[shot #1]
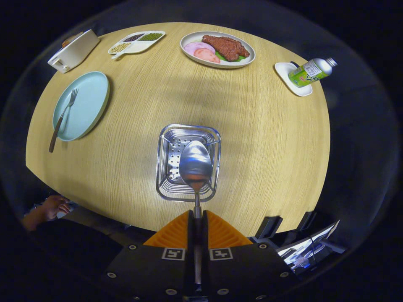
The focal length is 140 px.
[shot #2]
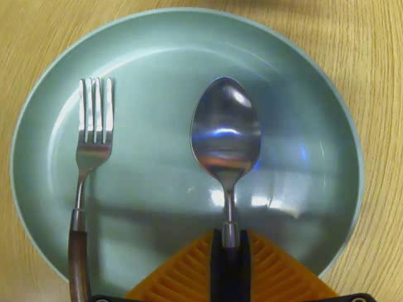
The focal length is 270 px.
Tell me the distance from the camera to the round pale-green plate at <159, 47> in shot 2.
Estimated at 15.9 cm.
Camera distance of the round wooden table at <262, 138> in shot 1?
Estimated at 27.7 cm.
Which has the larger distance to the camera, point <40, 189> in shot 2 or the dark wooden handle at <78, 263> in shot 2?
Point <40, 189> in shot 2 is farther.
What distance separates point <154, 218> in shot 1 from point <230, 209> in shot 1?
Straight line: 17.6 cm.
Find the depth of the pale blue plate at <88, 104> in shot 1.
Close to 23.6 cm.
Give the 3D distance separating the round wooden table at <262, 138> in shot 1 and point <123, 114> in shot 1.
Around 30.7 cm.
